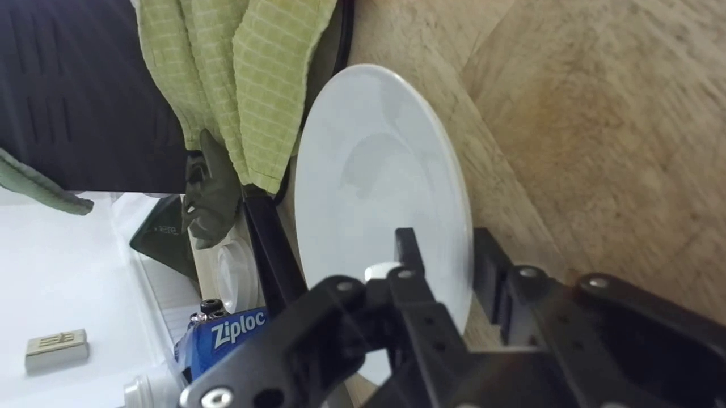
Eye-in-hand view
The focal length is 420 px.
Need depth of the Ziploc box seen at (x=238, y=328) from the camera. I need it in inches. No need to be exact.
15 in

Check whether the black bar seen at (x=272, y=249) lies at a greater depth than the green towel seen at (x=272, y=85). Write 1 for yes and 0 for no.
1

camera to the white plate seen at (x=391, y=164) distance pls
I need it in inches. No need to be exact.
8 in

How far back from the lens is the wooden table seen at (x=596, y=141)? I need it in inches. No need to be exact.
6 in

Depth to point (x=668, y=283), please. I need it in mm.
130 mm

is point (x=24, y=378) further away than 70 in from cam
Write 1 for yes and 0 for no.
0

